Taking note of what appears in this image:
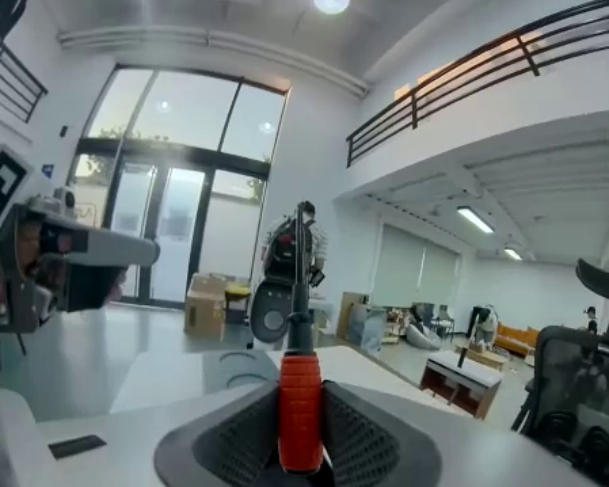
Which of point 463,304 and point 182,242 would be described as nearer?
point 182,242

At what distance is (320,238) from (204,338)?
2.004m

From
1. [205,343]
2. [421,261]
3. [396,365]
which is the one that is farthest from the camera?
[421,261]

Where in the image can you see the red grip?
(299, 411)

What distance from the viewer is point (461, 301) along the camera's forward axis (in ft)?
15.579

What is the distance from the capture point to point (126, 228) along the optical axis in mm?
2633

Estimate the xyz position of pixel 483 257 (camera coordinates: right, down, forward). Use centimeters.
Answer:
(522.4, 19.9, 489.0)

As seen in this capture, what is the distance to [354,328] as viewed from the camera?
11.304ft

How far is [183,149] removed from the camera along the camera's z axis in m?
2.976

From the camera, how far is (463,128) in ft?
4.893

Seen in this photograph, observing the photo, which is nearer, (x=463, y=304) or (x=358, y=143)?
(x=358, y=143)

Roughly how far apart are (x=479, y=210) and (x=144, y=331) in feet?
17.574

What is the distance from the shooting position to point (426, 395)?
0.432 meters

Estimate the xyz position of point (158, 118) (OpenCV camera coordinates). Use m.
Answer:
(-2.397, -2.185, 2.813)

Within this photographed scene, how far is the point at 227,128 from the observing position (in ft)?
10.623

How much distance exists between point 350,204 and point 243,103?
8.708ft

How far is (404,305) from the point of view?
435.1 centimetres

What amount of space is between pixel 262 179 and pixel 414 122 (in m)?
2.409
